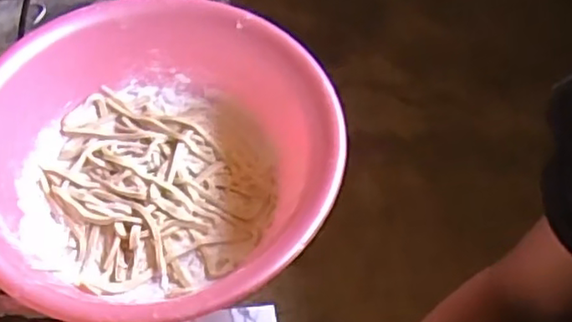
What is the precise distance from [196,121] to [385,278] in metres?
1.105

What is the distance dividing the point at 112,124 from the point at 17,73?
0.460ft

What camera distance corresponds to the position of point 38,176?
758 mm

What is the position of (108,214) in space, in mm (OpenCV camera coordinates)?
(-208, 63, 731)

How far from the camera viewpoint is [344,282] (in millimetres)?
1766

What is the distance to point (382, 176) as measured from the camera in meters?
1.957

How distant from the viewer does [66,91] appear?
2.657 ft

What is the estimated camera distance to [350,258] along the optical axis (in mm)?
1816

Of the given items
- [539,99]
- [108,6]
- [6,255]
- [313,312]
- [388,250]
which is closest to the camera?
[6,255]

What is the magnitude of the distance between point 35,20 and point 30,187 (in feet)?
1.066

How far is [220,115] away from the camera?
84.6cm

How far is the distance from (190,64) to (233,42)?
70 mm

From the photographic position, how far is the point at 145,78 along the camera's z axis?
0.850 metres

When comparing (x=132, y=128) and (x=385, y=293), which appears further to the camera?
(x=385, y=293)

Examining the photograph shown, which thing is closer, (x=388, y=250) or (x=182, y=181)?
(x=182, y=181)

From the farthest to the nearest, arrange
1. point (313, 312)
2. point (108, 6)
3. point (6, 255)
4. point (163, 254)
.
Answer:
point (313, 312) → point (108, 6) → point (163, 254) → point (6, 255)

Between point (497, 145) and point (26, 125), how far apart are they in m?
1.549

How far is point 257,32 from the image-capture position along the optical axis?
0.802 metres

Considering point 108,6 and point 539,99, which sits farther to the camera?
point 539,99

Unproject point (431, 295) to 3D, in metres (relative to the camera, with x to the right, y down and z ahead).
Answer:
(0.364, 0.350, 1.800)

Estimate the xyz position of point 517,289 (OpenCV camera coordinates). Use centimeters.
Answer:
(14.4, 8.3, 45.7)

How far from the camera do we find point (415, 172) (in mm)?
1987

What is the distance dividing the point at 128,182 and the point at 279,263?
9.84 inches
